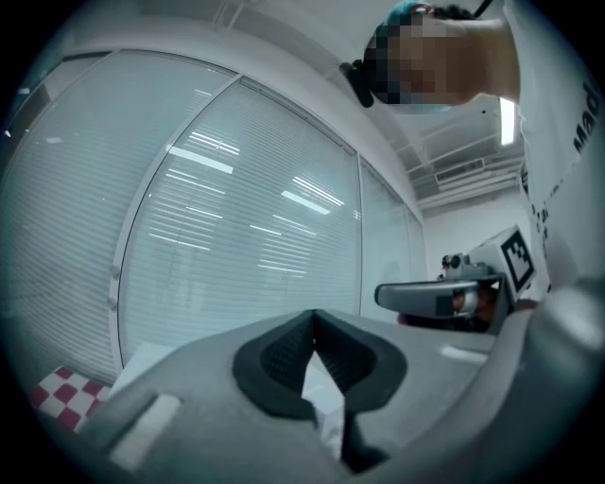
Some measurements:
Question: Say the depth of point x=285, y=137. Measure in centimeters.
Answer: 78.0

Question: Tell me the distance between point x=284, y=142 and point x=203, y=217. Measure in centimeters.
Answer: 64.2

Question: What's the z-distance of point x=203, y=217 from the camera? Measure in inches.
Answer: 18.5

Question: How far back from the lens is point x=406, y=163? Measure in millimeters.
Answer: 2412

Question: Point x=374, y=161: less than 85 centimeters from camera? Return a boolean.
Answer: False

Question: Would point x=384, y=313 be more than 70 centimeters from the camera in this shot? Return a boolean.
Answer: True

